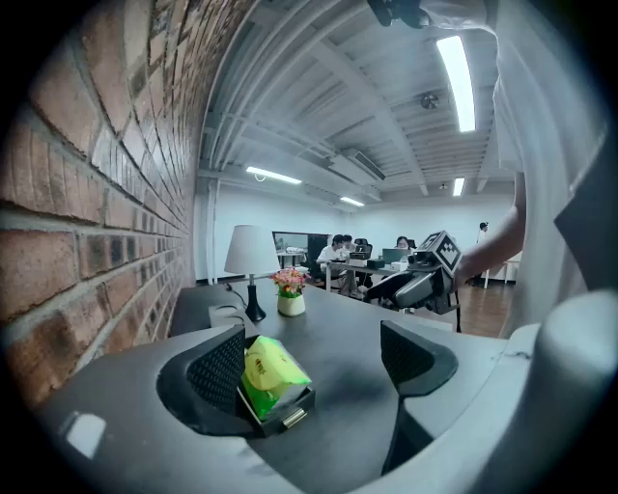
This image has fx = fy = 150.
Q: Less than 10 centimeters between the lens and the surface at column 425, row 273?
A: Nope
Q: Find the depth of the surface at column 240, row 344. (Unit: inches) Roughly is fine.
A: 3 inches
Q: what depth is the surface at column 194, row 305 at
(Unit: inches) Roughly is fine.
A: 23 inches
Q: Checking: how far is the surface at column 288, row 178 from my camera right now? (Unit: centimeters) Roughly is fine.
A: 287 centimeters
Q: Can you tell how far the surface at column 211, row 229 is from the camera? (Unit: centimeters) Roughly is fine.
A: 306 centimeters
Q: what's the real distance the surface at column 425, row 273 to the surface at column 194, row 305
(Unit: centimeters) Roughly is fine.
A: 89 centimeters
